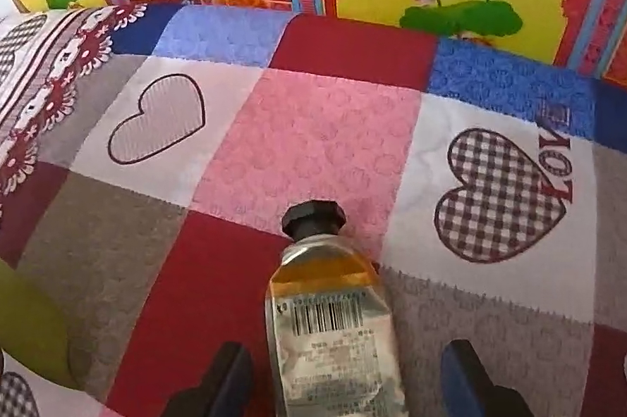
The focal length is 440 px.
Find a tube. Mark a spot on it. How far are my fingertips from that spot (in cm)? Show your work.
Where the fingertips would meet: pixel (353, 358), depth ~ 12.9 cm
Tube: pixel (342, 380), depth ~ 11.5 cm
Forward = object depth - fingertip depth = 11.5 - 12.9 = -1.4 cm
Right of the fingertips ~ -0.3 cm
Down from the fingertips ~ 0.2 cm
Total distance = sqrt(forward**2 + right**2 + down**2) = sqrt((-1.4)**2 + (-0.3)**2 + 0.2**2) = 1.4 cm
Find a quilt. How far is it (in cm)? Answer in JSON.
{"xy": [321, 119], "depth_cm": 17.1}
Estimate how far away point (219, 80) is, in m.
0.187
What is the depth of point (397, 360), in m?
0.118
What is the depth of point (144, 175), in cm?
16.6
